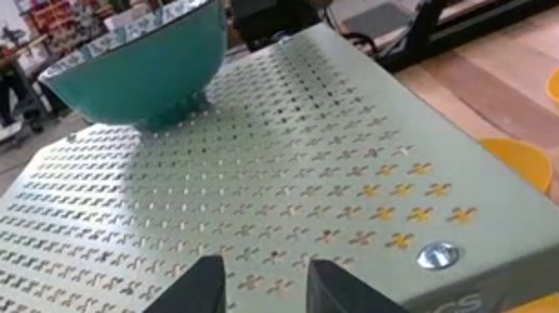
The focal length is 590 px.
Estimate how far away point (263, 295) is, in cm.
13.5
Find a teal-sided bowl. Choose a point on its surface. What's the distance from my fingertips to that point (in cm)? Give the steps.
Where the fingertips would meet: at (278, 290), depth ≈ 11.0 cm
Teal-sided bowl: at (132, 80), depth ≈ 31.1 cm
Forward = object depth - fingertip depth = 31.1 - 11.0 = 20.1 cm
Right of the fingertips ≈ -5.8 cm
Down from the fingertips ≈ -7.5 cm
Distance = √(forward² + right² + down²) = √(20.1² + (-5.8)² + (-7.5)²) = 22.2 cm
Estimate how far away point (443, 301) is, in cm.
12.8
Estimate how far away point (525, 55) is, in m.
0.629
